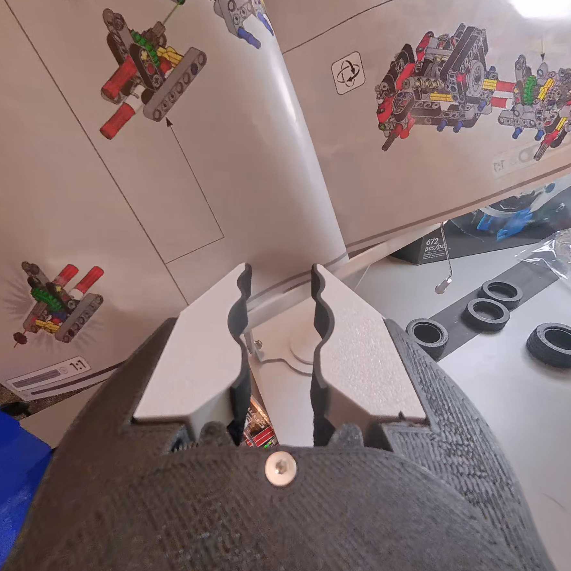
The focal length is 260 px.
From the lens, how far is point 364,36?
6.18 inches

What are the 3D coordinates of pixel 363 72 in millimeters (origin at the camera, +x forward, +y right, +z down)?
(161, 47, -129)

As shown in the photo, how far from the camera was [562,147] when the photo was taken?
0.19 meters

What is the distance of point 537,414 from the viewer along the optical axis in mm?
241

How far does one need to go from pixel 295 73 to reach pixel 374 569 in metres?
0.21

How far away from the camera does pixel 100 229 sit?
0.458 feet

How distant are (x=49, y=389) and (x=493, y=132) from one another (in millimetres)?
344

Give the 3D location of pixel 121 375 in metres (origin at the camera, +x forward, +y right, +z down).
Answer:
(0.072, -0.046, 0.025)

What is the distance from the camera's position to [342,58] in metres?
0.16

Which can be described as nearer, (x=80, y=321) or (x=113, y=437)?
(x=113, y=437)

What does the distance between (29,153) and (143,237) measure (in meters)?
0.06

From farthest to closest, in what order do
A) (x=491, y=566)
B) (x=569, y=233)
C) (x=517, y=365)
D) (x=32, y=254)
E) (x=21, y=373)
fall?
(x=569, y=233) > (x=517, y=365) > (x=21, y=373) > (x=32, y=254) > (x=491, y=566)

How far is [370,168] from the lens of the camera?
6.90 inches

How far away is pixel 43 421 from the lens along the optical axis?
0.31 metres

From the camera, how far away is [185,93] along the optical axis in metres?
0.13

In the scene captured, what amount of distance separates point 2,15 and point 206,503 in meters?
0.20

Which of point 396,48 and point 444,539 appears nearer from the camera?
point 444,539

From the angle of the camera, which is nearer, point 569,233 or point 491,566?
point 491,566

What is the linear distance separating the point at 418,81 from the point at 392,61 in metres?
0.02

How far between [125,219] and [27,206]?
4.7cm

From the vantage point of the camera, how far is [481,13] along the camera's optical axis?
16.4 cm

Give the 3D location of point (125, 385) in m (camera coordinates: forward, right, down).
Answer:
(0.069, -0.043, 0.027)

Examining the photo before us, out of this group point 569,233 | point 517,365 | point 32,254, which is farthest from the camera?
point 569,233
